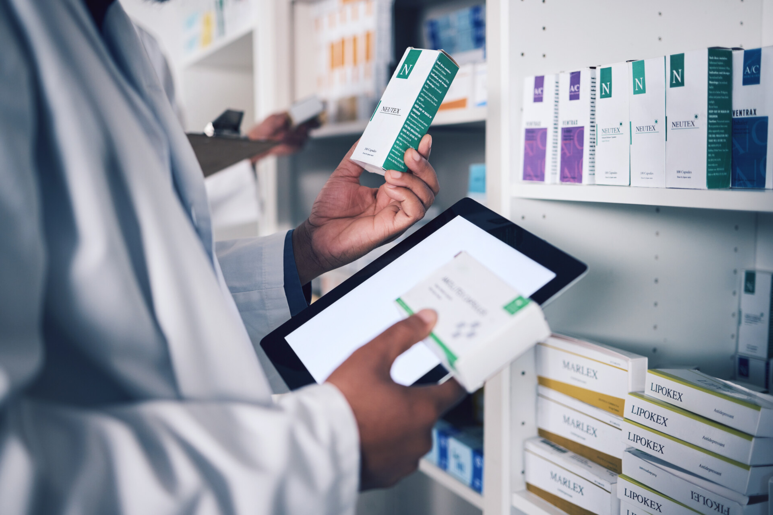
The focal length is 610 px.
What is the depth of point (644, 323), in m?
0.696
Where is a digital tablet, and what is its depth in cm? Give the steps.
Pixel: (397, 277)
Opposite edges: (270, 358), (539, 238)
Size in pixels = √((539 − 270)² + (358 − 238)²) = 295 px
Actual size ≈ 25.8 cm
Depth = focal length × actual size / size in pixels = 610 × 25.8 / 295 = 53.3 cm
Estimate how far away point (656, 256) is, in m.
0.694
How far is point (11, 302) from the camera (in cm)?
30.7
